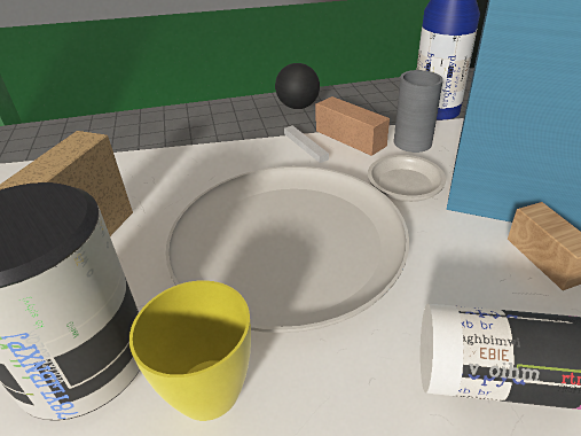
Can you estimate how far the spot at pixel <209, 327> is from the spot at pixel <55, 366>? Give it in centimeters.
Approximately 7.7 centimetres.
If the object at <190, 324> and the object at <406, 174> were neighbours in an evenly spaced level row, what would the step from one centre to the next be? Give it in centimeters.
Approximately 24.7 centimetres.
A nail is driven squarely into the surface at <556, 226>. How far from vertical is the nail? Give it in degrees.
Approximately 0°.
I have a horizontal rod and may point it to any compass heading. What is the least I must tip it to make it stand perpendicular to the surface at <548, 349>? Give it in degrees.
Approximately 65°.
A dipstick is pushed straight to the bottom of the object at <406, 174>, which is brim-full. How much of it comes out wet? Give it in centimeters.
Approximately 0.9 centimetres.
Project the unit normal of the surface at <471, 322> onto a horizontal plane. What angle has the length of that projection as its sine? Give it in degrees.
Approximately 1°.
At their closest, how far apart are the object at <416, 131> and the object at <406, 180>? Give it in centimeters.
Approximately 2.7 centimetres.
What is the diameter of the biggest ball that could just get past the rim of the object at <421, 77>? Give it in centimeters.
Approximately 3.6 centimetres.
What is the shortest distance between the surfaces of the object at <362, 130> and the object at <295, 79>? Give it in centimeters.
Approximately 3.6 centimetres.
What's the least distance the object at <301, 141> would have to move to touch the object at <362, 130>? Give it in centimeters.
Approximately 2.2 centimetres.
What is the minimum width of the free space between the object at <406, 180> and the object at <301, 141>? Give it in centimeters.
Approximately 4.9 centimetres.
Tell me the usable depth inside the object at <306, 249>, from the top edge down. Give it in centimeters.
Approximately 1.2 centimetres.
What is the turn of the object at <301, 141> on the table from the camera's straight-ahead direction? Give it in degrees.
Approximately 28°.
